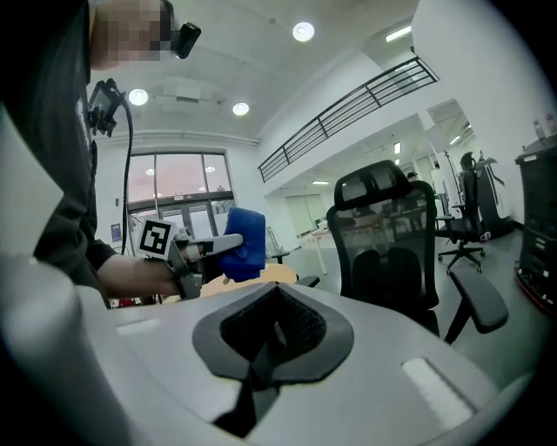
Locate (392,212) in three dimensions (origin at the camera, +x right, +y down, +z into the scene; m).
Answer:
(0.488, -0.023, 0.458)

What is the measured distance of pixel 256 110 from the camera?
392.2cm

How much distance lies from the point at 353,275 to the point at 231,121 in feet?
18.84

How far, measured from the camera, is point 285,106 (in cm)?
371.3

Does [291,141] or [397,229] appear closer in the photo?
[397,229]

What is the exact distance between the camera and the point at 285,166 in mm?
4344

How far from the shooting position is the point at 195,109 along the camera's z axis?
310.1 centimetres

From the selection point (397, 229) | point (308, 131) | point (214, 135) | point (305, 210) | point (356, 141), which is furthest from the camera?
point (305, 210)

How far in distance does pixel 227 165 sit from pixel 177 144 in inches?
79.60

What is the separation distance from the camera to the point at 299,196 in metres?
6.74

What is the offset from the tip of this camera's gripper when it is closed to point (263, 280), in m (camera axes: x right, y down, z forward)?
(-0.100, 0.373, 0.732)

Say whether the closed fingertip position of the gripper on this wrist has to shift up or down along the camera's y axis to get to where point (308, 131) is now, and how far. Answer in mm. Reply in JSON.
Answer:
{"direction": "up", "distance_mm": 2571}

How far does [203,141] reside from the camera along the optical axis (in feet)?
13.50

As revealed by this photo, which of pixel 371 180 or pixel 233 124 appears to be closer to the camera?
pixel 371 180

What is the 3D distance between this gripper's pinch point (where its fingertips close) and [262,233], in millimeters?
170

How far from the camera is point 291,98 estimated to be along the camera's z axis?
341.8cm

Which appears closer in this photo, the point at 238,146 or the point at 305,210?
the point at 238,146

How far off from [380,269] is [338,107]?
12.904 ft

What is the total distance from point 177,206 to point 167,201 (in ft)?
1.15

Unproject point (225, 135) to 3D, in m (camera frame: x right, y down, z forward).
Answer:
(-2.015, -3.112, 4.315)

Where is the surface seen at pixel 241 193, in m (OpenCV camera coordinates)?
(-1.407, -0.888, 4.785)

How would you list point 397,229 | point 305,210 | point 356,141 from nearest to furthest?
point 397,229
point 356,141
point 305,210

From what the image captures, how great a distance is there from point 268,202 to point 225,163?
2.40 meters

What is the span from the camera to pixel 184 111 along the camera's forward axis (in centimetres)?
299.6

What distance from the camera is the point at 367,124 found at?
2.21 m

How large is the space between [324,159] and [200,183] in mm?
4111

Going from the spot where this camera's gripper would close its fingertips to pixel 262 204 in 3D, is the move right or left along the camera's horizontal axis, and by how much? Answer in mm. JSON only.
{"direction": "left", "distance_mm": 667}
